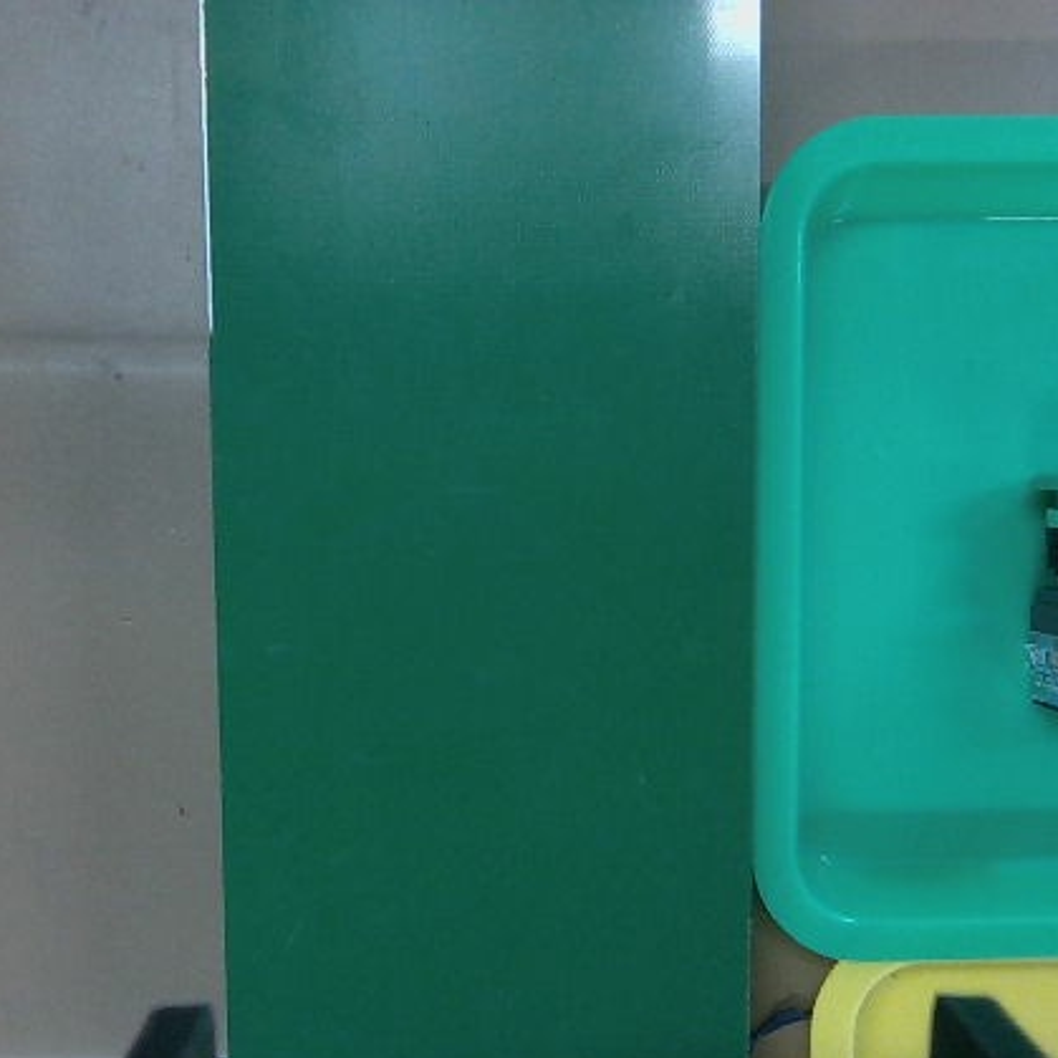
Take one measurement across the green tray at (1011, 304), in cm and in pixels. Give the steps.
True size ≈ 26.1 cm
Edge pixels: (1018, 119), (1018, 953)
Size in the image = 953 - 119 = 834 px
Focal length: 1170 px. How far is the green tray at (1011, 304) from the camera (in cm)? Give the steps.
Distance = focal length · true size / size in the image = 1170 · 26.1 / 834 = 36.6 cm
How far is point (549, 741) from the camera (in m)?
0.33
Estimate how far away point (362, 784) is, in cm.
32.4
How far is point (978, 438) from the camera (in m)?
0.39
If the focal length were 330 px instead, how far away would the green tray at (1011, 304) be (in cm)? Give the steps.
Distance = focal length · true size / size in the image = 330 · 26.1 / 834 = 10.3 cm
